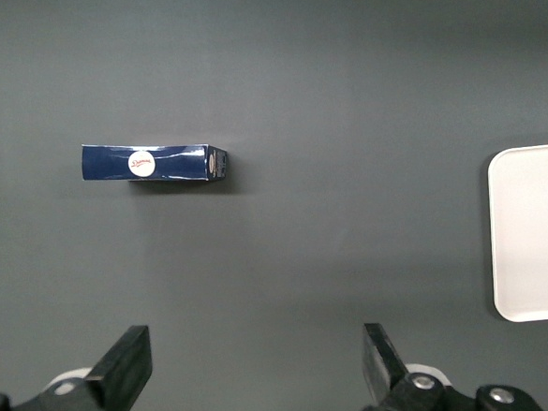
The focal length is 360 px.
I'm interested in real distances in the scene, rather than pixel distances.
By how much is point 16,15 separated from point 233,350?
1.982 feet

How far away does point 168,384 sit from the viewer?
23.18 inches

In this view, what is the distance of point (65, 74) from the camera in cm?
54.9

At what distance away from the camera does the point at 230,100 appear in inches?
21.43

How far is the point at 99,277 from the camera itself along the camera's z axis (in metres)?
0.576

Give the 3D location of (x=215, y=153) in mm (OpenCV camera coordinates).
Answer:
(-76, -69, 478)

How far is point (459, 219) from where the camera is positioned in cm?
54.6

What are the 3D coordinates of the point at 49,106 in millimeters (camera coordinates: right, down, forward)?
(-341, -151, 554)

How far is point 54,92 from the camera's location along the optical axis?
1.811ft

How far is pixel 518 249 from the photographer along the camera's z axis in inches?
21.45

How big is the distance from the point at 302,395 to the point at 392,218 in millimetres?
319

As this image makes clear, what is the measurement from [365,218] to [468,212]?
0.513ft

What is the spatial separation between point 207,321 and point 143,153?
11.39 inches

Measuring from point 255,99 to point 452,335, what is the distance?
0.478 meters

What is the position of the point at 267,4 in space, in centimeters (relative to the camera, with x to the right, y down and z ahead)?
(-0.9, -29.3, 52.9)

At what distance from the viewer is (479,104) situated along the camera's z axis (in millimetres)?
530

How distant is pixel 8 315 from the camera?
58.7 cm

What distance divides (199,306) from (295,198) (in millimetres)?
228
